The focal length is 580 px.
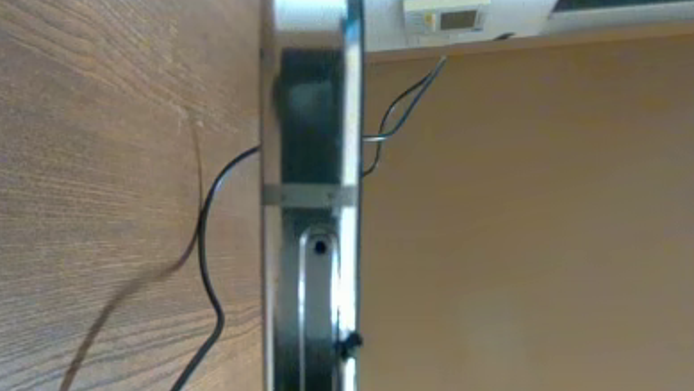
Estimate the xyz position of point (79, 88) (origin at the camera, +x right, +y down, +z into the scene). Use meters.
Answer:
(-0.128, -0.051, 0.274)

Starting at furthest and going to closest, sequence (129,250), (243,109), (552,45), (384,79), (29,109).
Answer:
1. (384,79)
2. (552,45)
3. (243,109)
4. (129,250)
5. (29,109)

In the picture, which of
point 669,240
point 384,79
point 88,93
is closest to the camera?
point 88,93

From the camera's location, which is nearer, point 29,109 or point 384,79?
point 29,109

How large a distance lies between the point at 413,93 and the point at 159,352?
2.561 feet

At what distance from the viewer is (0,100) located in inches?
8.64

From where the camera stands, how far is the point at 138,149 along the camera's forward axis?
1.082 ft

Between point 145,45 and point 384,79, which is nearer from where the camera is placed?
point 145,45

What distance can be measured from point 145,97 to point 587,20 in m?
0.807

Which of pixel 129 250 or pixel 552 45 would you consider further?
pixel 552 45

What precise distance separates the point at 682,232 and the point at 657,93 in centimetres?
22.5

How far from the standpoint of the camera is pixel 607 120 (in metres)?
0.966

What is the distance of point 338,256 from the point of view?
0.221 feet

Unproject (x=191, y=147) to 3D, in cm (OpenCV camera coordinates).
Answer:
(-11.1, -3.4, 40.9)

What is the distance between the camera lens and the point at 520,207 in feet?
3.227

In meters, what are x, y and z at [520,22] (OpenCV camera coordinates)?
(0.268, -0.268, 0.930)

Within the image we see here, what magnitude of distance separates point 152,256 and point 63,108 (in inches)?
4.38

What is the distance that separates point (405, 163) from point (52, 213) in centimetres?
82.4

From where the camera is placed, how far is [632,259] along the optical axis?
0.939 meters

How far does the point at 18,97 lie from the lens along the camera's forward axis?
0.755 ft

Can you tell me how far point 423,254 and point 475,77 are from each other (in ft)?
1.038

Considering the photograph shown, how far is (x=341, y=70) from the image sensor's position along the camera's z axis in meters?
0.066

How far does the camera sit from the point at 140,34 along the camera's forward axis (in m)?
0.338
